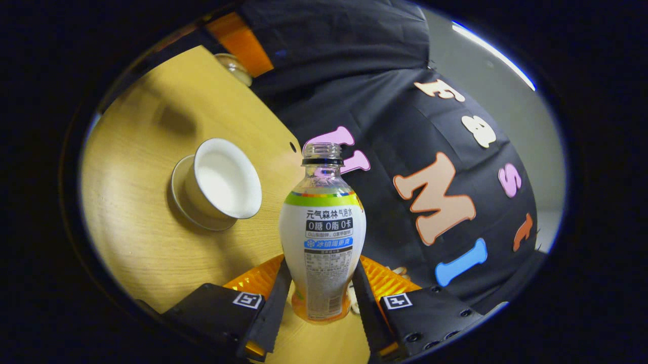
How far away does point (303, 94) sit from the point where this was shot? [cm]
82.5

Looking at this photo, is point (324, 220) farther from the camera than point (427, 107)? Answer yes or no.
No.

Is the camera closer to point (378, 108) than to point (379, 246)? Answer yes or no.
No.

